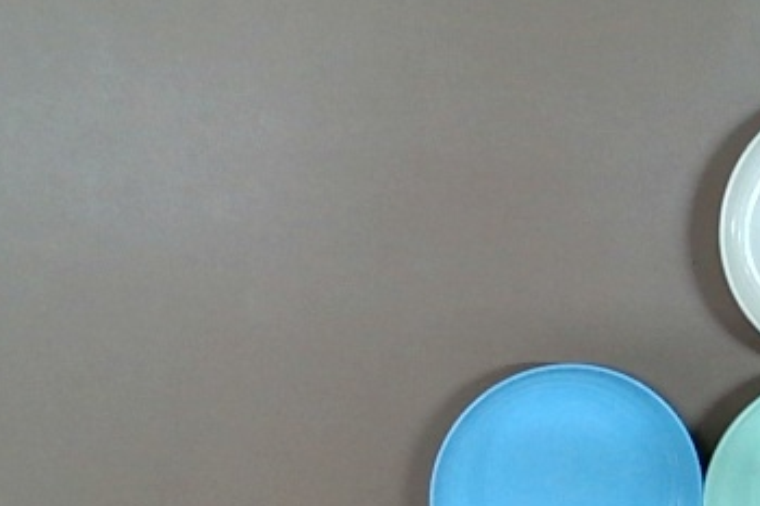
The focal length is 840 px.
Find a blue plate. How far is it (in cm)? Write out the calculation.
Pixel: (567, 472)
Opposite edges: (431, 497), (700, 497)
Apparent span = 700 − 431 = 269 px
Physical span ≈ 19.6 cm
Depth = focal length × physical span ÷ apparent span = 840 × 19.6 ÷ 269 = 61.2 cm
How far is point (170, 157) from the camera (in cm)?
60.2
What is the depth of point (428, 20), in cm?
59.4
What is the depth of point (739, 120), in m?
0.604
